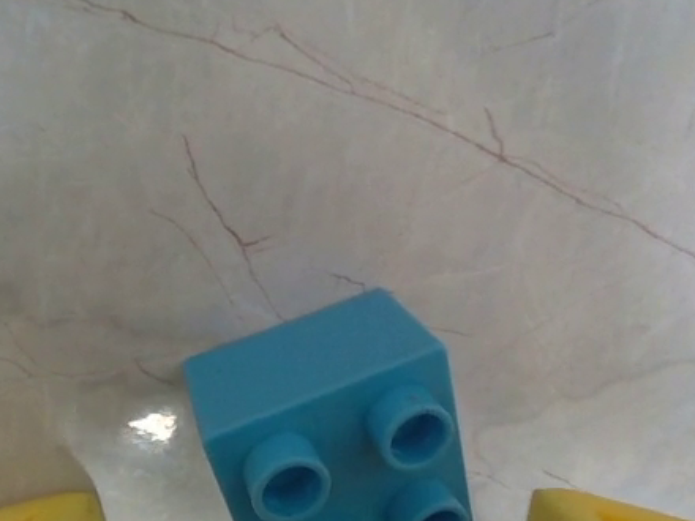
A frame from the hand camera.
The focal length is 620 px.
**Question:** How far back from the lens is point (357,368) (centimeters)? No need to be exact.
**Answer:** 7 cm

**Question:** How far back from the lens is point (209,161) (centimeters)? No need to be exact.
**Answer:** 8 cm

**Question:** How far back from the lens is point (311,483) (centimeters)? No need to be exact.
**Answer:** 7 cm

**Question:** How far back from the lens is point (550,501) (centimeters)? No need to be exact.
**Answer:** 8 cm

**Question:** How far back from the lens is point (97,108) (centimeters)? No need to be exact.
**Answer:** 7 cm

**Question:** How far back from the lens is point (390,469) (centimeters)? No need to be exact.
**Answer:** 8 cm

